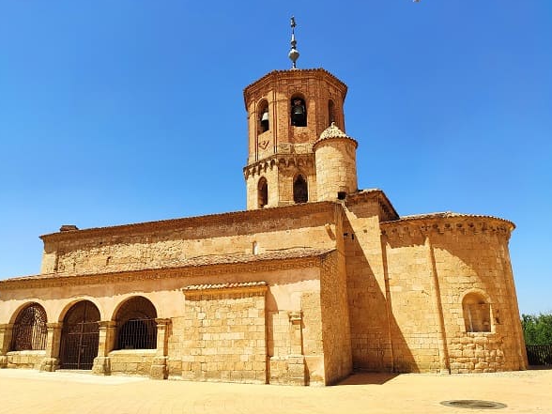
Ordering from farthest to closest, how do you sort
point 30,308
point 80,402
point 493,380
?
point 30,308, point 493,380, point 80,402

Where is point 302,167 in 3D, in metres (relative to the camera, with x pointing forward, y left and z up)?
(19.53, -1.29, 1.90)

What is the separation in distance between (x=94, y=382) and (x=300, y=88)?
15.6m

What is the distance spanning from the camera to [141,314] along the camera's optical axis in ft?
53.6

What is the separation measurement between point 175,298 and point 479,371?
35.3 feet

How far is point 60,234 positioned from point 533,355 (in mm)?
22197

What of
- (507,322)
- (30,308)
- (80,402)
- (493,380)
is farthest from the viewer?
(30,308)

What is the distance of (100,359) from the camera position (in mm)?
14693

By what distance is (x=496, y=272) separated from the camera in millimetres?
14950

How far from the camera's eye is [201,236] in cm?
1747

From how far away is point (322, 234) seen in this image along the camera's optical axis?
15610 millimetres

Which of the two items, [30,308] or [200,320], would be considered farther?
[30,308]

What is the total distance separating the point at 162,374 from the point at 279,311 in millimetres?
4582

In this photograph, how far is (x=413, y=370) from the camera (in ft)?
47.0

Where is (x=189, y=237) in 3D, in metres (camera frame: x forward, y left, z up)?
(17.67, 3.78, -1.35)

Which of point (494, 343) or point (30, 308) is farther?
point (30, 308)

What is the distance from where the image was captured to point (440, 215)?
15.2 m

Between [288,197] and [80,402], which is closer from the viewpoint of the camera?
[80,402]

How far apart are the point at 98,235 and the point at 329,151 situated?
11.6 m

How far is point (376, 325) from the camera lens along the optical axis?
14978mm

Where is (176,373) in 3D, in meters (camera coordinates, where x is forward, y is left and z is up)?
(13.39, 3.27, -5.48)

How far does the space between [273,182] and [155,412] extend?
12975mm

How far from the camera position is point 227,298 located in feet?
43.0
